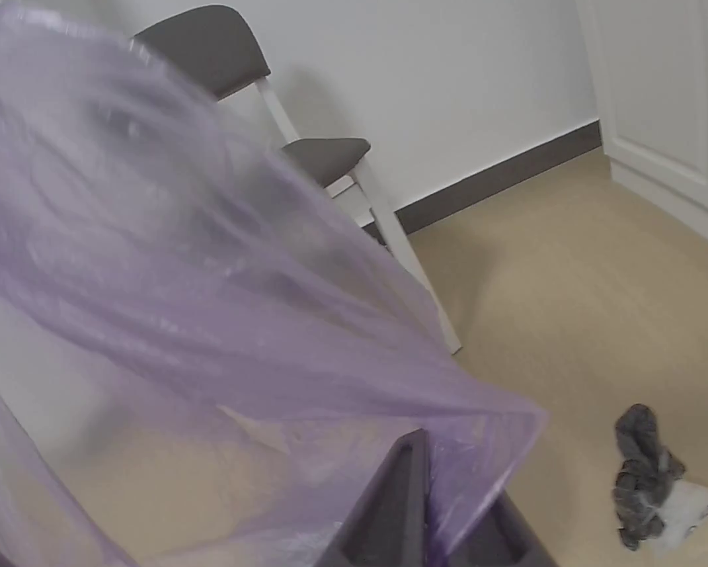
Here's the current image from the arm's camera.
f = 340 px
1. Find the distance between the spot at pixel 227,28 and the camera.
59 cm.
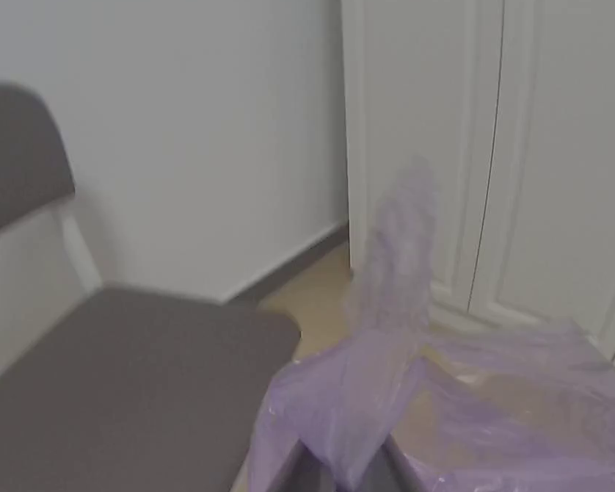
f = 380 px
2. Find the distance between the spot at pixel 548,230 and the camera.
74 cm.
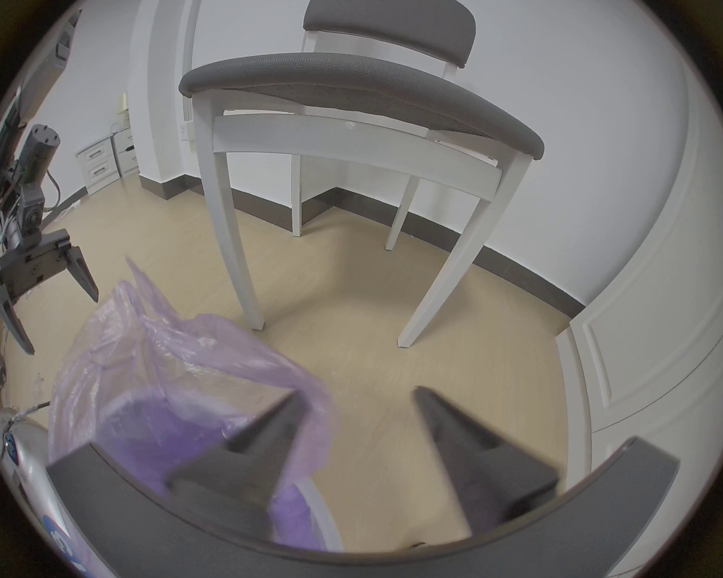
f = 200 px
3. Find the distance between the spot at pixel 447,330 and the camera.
49 cm.
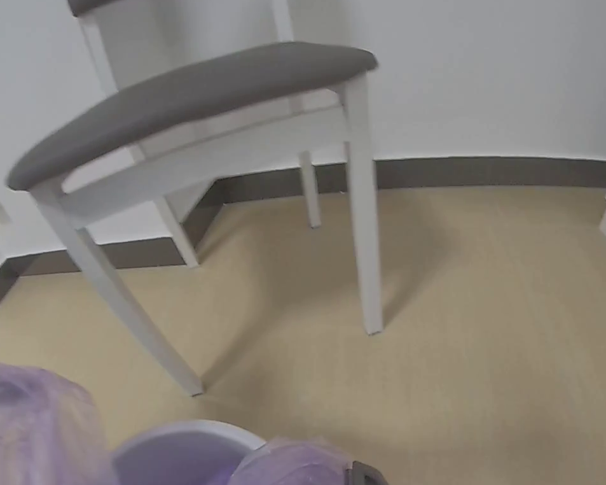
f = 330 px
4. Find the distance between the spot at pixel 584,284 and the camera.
52 cm.
